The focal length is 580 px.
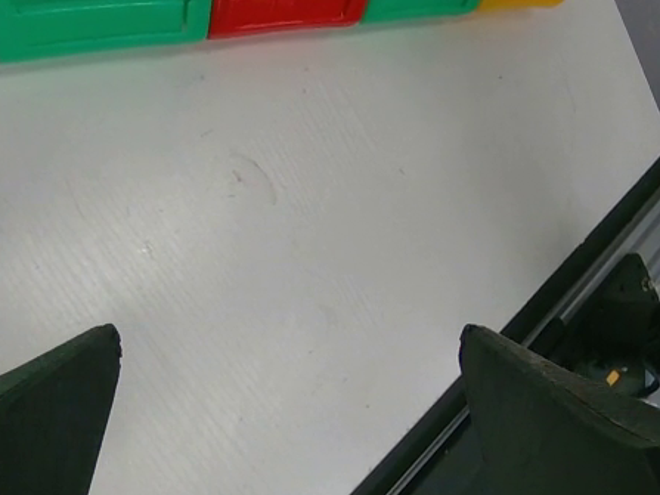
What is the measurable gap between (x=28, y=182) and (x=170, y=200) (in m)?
0.082

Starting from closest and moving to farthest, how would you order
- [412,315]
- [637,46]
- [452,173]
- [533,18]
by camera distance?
[412,315], [452,173], [533,18], [637,46]

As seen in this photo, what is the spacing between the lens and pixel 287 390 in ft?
1.285

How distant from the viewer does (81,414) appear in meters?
0.118

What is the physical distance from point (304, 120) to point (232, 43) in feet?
0.235

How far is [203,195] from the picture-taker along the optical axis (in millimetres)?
371

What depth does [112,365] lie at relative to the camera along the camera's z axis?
0.461ft

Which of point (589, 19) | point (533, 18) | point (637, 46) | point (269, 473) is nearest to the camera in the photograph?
point (269, 473)

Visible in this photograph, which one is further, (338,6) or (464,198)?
(464,198)

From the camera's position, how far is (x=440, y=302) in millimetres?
476

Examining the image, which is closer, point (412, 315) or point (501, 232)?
point (412, 315)

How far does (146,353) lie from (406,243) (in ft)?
0.719

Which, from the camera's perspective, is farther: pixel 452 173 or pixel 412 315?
pixel 452 173

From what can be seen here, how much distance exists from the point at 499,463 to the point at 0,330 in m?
0.278

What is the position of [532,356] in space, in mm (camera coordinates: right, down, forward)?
(41, 22, 118)

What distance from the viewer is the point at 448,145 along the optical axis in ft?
1.627

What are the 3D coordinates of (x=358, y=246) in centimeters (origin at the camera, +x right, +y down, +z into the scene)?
(2.0, -0.1, 43.5)

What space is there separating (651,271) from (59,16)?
617mm

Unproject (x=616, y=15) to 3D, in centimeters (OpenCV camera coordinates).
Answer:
(31.0, -25.1, 65.5)

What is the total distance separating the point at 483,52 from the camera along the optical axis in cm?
53.0

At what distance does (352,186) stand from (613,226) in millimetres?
337

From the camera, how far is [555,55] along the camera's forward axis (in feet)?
1.930

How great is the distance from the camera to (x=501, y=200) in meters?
0.526
